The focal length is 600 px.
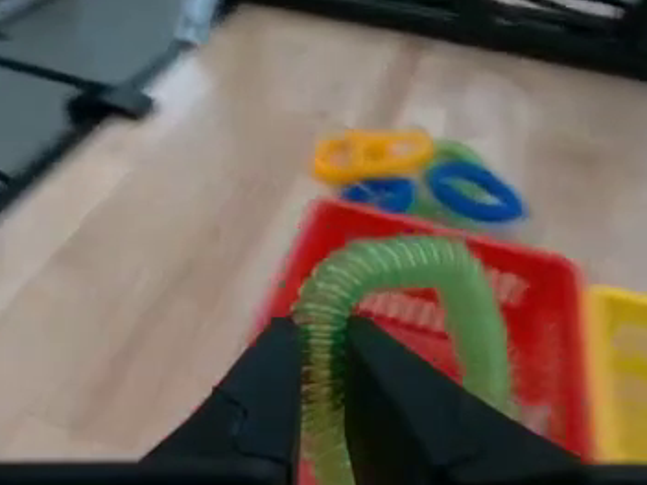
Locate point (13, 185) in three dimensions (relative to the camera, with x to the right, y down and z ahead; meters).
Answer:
(-0.178, -0.033, 0.327)

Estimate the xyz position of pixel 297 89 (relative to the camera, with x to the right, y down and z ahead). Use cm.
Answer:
(-2.0, -11.5, 45.1)

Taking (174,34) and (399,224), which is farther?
(174,34)

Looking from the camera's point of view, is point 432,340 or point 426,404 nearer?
point 426,404

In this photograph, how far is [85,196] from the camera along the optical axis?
0.328 meters

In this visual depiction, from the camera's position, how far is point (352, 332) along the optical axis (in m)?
0.097

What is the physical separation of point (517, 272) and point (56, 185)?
250mm

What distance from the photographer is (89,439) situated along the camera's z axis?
221 millimetres

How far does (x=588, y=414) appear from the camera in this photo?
7.69 inches

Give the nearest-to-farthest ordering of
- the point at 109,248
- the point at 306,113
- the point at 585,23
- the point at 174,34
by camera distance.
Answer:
the point at 109,248, the point at 306,113, the point at 174,34, the point at 585,23

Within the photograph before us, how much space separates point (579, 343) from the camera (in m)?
0.217

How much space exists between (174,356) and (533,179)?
25.9 cm

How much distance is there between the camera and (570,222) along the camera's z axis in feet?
1.201

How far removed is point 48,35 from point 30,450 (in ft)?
8.038

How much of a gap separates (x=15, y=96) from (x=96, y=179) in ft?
6.262

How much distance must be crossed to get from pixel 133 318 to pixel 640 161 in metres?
0.351

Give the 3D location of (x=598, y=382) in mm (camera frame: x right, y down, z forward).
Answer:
(89, 46, 205)

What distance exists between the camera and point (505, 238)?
346 millimetres

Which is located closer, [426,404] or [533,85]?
[426,404]

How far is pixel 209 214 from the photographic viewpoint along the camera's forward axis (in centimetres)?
32.9

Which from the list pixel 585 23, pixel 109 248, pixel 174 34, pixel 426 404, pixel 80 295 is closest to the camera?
pixel 426 404

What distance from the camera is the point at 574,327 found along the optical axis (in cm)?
22.5

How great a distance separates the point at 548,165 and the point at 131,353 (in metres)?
0.296
